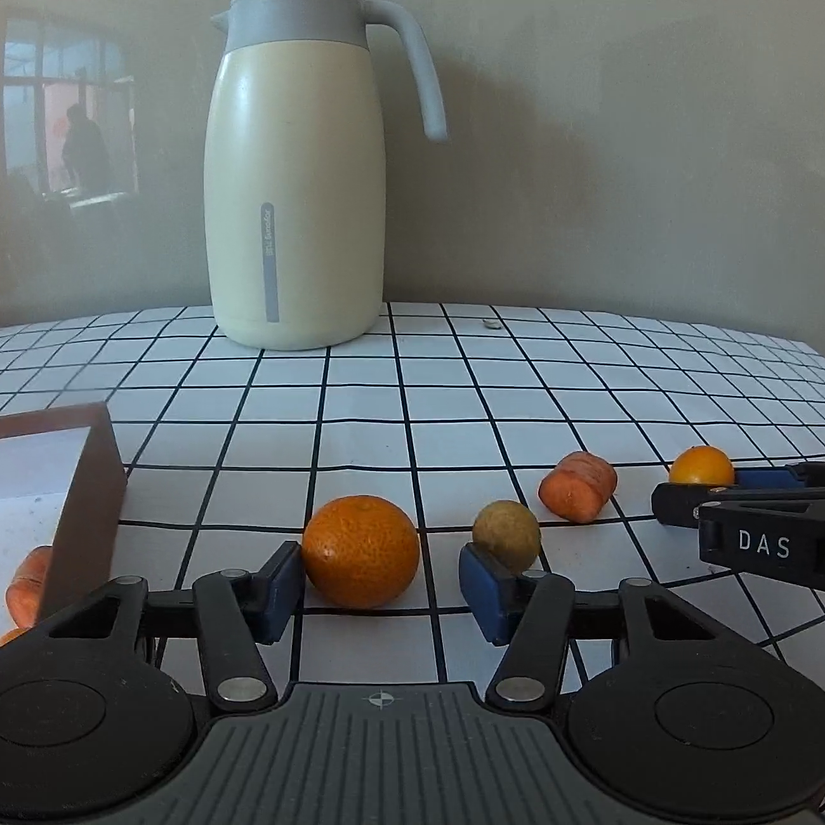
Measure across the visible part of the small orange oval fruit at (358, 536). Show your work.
Real span ≈ 3.8 cm
Opposite edges: (351, 495), (370, 608)
Span in pixels = √((370 − 351)² + (608 − 495)²) = 115 px
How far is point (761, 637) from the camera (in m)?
0.135
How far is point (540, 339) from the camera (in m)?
0.357
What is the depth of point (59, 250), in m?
0.381
